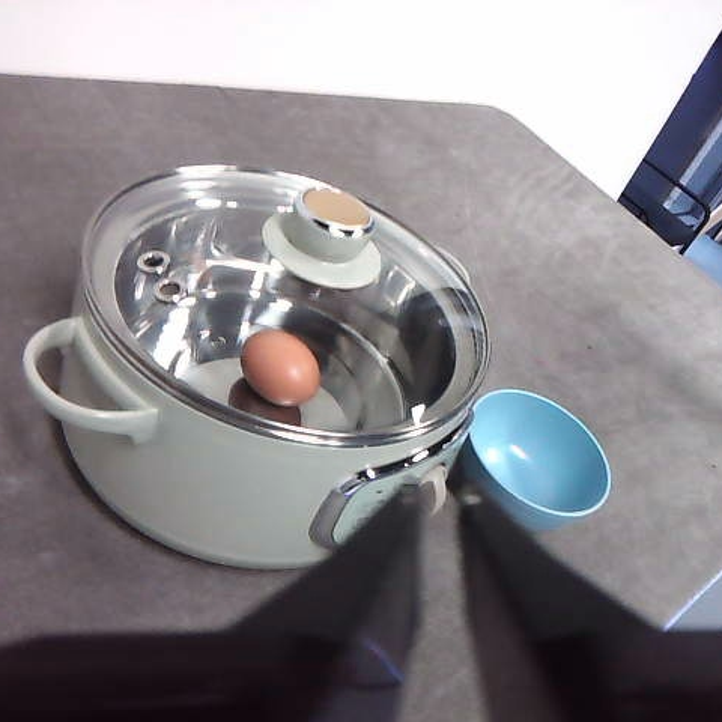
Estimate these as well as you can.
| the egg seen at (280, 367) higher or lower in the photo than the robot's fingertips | Higher. |
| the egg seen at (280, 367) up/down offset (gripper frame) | Down by 82 millimeters. |
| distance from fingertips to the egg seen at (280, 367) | 313 millimeters. |
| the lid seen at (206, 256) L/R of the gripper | Left. |
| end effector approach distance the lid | 300 millimeters. |
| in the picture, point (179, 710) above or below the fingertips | Below. |
